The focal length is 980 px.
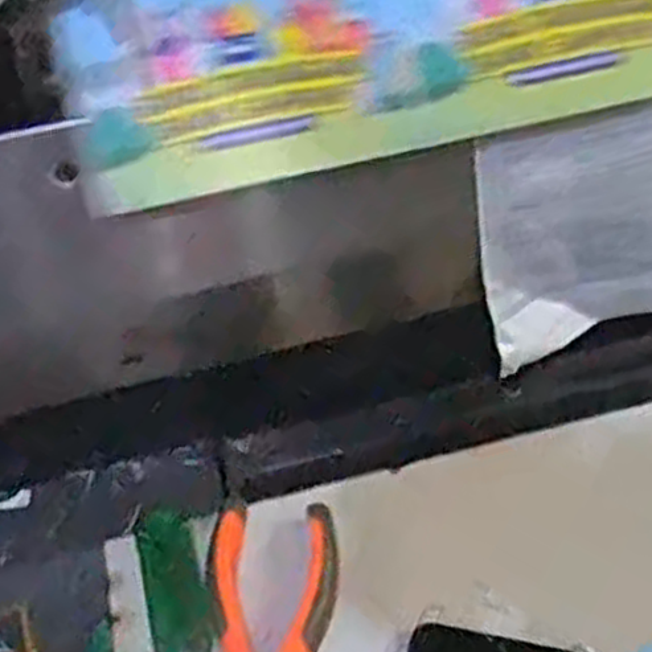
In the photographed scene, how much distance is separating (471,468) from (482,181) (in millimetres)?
143

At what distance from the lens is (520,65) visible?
0.465 m

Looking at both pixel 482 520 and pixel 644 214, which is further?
pixel 644 214

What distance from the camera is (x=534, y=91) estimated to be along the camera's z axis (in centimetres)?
46.9

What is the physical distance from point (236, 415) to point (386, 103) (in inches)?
10.30

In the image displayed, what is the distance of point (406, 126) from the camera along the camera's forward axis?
46.4 cm

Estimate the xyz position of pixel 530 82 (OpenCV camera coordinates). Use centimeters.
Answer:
(9.9, -11.8, 46.8)

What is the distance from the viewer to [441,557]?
448 mm

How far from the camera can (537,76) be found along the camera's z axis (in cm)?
46.7

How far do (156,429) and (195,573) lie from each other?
209mm

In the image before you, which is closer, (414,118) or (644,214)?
(414,118)

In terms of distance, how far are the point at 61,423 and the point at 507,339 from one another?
0.288 m

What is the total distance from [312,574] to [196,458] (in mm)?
214

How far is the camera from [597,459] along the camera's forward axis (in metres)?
0.460

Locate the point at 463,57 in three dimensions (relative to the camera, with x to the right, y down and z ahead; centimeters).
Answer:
(6.6, -12.8, 46.0)

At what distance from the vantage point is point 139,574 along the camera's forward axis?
445 millimetres

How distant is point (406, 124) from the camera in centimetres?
46.3

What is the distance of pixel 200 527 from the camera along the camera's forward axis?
18.19 inches

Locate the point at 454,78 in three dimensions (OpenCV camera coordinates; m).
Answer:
(0.061, -0.118, 0.460)

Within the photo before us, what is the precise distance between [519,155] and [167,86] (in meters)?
0.177
